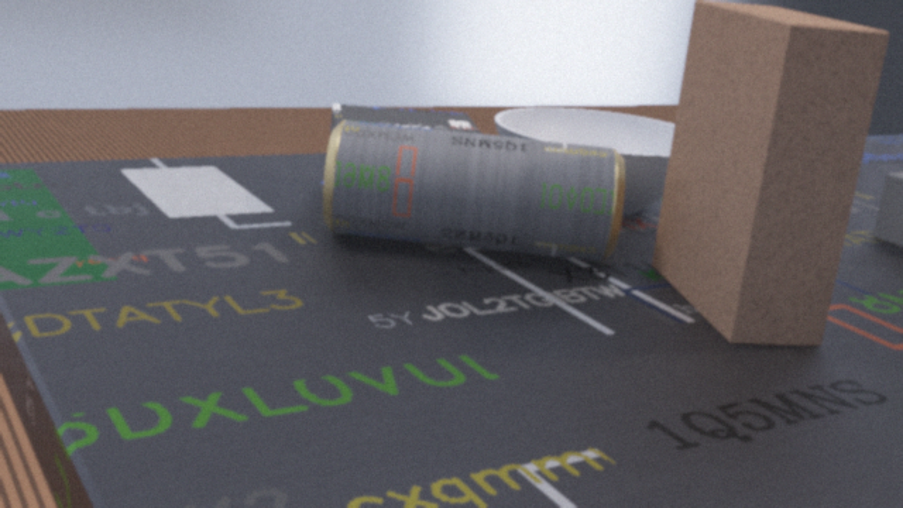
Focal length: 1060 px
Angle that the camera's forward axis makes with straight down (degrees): 72 deg
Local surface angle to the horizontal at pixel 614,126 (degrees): 64 deg
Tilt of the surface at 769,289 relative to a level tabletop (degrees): 90 deg
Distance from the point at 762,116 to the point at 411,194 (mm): 155 mm
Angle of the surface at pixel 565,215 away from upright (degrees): 0 deg
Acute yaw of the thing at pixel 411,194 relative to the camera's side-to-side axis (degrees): 3 deg
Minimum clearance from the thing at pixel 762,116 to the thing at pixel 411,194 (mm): 20 mm
